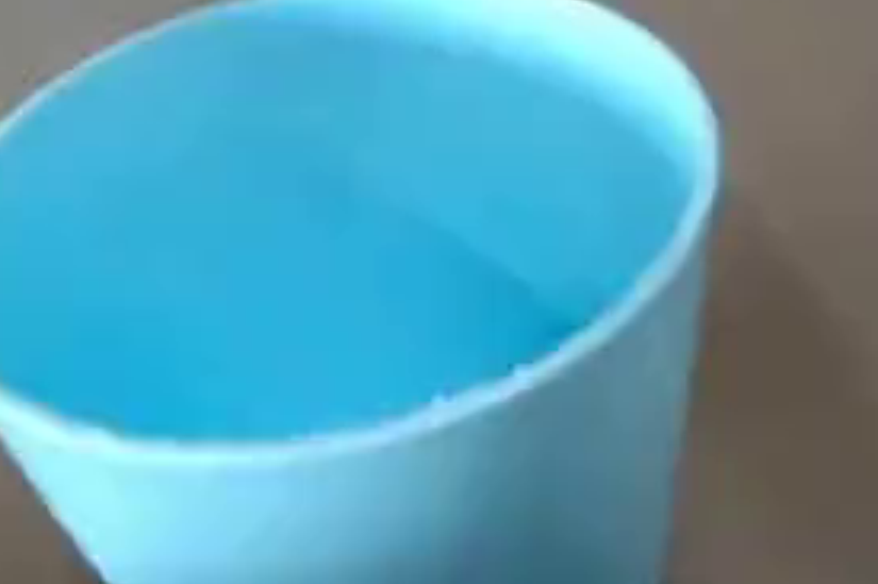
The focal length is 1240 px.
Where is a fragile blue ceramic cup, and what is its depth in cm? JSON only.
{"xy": [340, 390], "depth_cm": 17.3}
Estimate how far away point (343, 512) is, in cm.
9.7
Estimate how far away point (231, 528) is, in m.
0.099
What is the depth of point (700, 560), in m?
0.178
